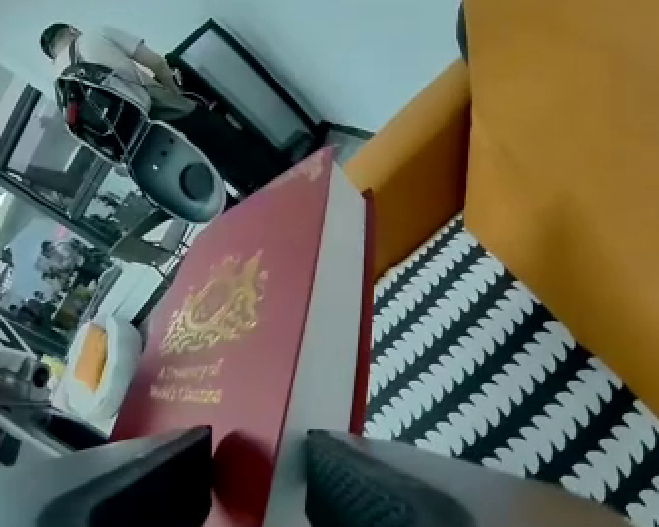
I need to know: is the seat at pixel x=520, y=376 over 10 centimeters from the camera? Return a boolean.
true
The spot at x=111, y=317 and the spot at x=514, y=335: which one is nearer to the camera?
Going with the spot at x=514, y=335.
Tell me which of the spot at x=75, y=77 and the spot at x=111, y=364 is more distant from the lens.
The spot at x=111, y=364 is the farther one.
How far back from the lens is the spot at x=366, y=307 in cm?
Approximately 13.2 centimeters.
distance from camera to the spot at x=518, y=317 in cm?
The spot at x=518, y=317 sits about 34.8 centimeters away.
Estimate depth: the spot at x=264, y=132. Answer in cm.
Maybe 180.5 centimeters.
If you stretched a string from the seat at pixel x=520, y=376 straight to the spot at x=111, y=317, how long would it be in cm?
I'd say 261.3 centimeters.
